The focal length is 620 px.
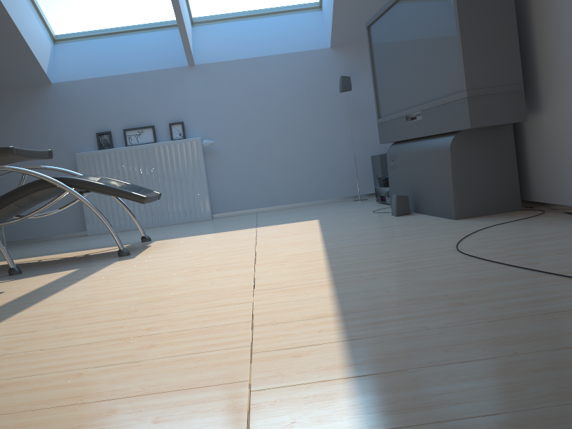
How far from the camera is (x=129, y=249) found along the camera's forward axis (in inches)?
166

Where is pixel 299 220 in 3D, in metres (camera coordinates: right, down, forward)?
(0.11, 0.04, 4.70)

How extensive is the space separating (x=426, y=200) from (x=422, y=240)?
1057mm

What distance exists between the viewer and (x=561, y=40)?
3.00m

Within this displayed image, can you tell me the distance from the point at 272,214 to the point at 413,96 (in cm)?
197

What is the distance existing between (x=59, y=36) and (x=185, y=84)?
1.41 meters

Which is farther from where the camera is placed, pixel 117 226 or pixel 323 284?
pixel 117 226

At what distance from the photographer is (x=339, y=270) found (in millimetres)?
2416

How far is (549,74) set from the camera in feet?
10.4

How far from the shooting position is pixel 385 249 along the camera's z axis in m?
2.77

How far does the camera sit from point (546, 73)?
3.19 meters

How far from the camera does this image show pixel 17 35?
5.26 meters

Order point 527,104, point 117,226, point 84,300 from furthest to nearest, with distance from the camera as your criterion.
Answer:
point 117,226 → point 527,104 → point 84,300

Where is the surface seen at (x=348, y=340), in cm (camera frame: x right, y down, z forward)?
(15, 30, 148)

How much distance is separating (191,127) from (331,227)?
8.40 feet

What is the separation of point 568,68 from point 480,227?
86cm

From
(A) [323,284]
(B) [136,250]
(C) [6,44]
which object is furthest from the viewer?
(C) [6,44]

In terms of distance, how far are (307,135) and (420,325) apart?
464cm

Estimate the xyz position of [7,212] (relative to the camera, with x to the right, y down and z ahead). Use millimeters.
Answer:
(-1816, -16, 4002)

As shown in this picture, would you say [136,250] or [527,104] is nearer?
[527,104]

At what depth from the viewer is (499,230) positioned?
2909mm

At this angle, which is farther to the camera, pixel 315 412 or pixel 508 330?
pixel 508 330

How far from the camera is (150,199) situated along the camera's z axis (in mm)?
4089
